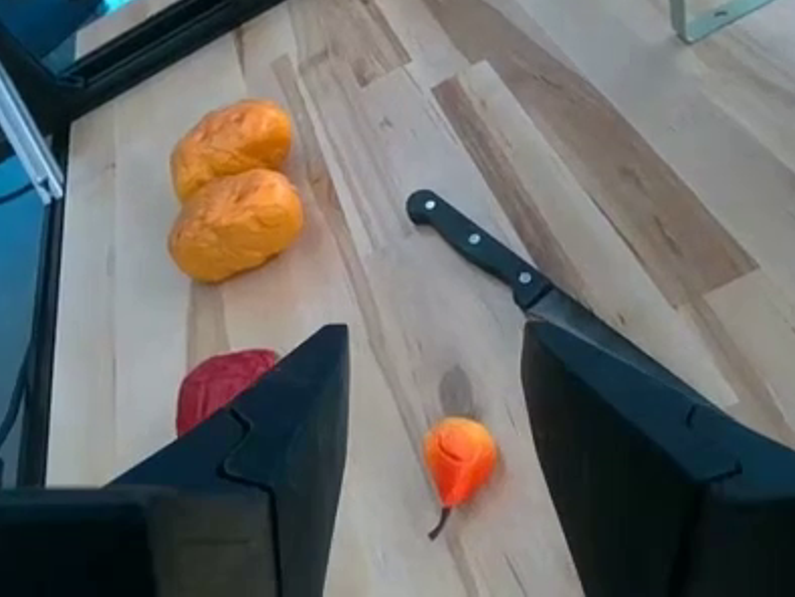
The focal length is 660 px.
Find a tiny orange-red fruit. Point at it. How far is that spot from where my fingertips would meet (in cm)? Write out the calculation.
Where the fingertips would meet: at (447, 347), depth ≈ 10.9 cm
Tiny orange-red fruit: at (461, 458), depth ≈ 27.9 cm
Ahead = object depth - fingertip depth = 27.9 - 10.9 = 17.0 cm
Right of the fingertips ≈ 2.2 cm
Down from the fingertips ≈ 7.7 cm
Total distance = sqrt(ahead^2 + right^2 + down^2) = sqrt(17.0^2 + 2.2^2 + 7.7^2) = 18.8 cm
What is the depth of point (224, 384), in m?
0.313
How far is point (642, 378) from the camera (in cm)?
8.3
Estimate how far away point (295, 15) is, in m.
0.596
